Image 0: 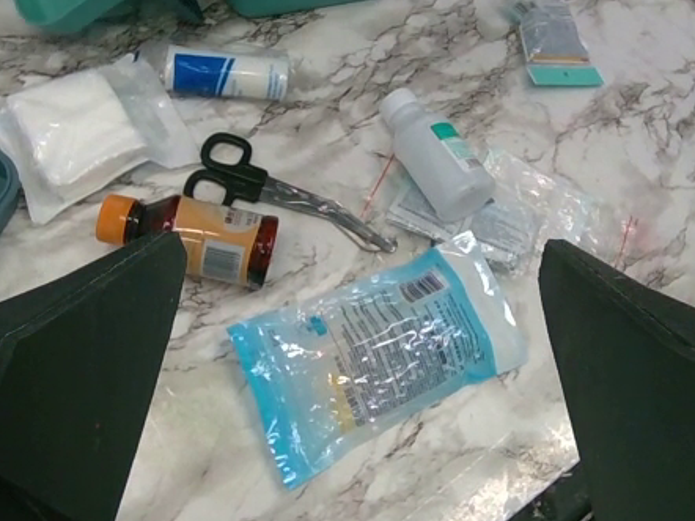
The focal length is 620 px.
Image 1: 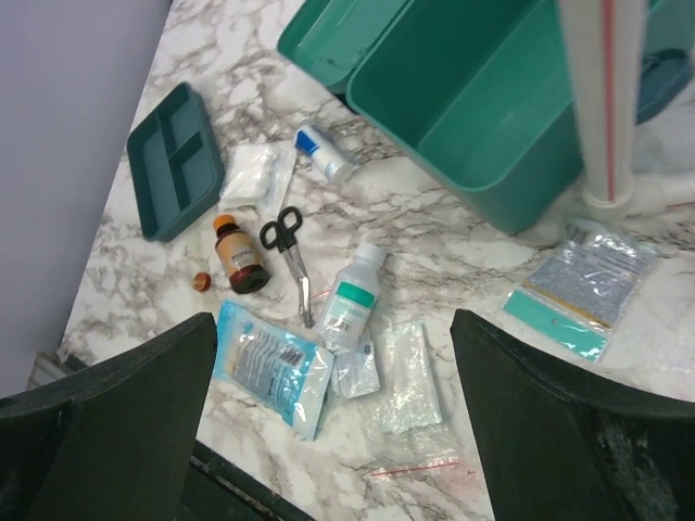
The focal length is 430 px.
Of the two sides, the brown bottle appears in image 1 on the left.
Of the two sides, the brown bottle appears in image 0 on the left.
